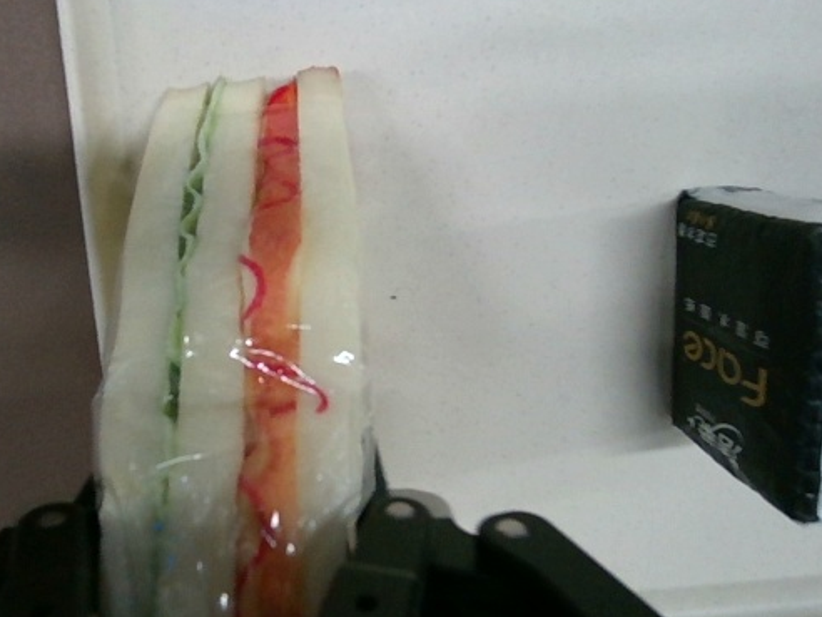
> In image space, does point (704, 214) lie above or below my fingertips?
above
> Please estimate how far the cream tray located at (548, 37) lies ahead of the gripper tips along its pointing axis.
31 millimetres
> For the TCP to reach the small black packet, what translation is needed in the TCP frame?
right by 116 millimetres, up by 29 millimetres, back by 4 millimetres
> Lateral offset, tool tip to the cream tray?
right by 71 millimetres
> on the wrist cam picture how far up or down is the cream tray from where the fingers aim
up by 105 millimetres
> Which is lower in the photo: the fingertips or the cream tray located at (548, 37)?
the fingertips
